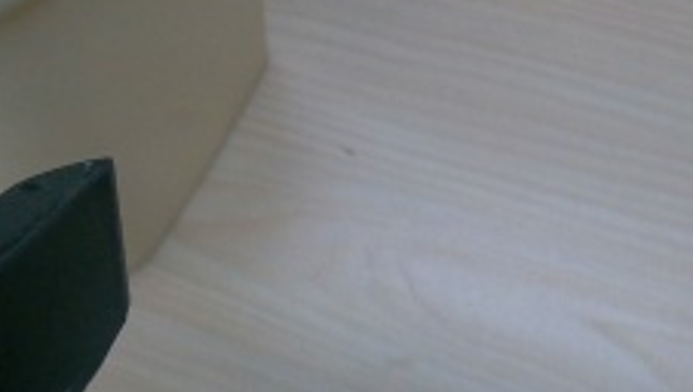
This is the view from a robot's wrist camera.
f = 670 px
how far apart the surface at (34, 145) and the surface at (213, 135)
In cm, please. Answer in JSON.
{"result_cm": 9.8}

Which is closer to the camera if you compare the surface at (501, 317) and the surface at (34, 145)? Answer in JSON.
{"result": "surface at (34, 145)"}

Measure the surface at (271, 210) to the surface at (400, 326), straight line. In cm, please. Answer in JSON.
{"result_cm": 6.7}

